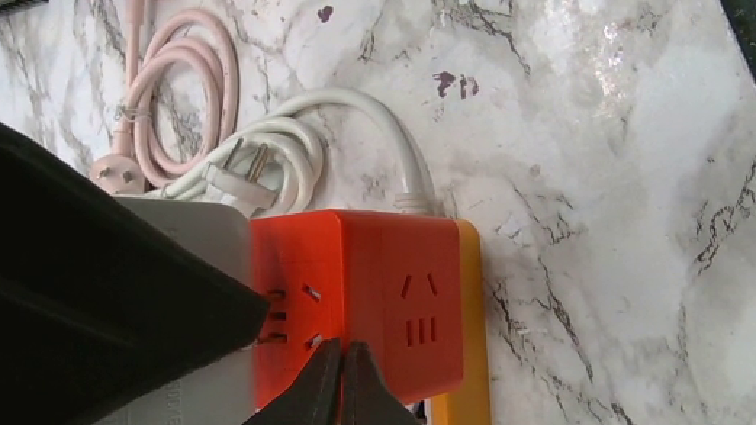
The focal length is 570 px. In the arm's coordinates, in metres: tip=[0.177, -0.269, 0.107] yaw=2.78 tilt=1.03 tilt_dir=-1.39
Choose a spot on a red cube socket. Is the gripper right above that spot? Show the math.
Red cube socket: pixel (348, 276)
Where the gripper would land: (418, 341)
Gap right in the picture ≈ -0.003 m
Gap up in the picture ≈ 0.020 m
Picture right, in the arm's axes = (cos(yaw), sin(yaw)) = (cos(2.78), sin(2.78)) = (-0.935, 0.354)
Picture up, in the arm's axes = (-sin(yaw), cos(yaw)) = (-0.354, -0.935)
Move = gap right × picture right + gap up × picture up = -0.003 × (-0.935, 0.354) + 0.020 × (-0.354, -0.935) = (-0.004, -0.020) m
Goal = tip + move = (0.177, -0.269) + (-0.004, -0.020) = (0.173, -0.289) m
Distance to move = √((-0.004)² + (-0.020)²) = 0.02040 m
Lined up (within 0.02 m)? 0.02040 ≥ 0.02, so no
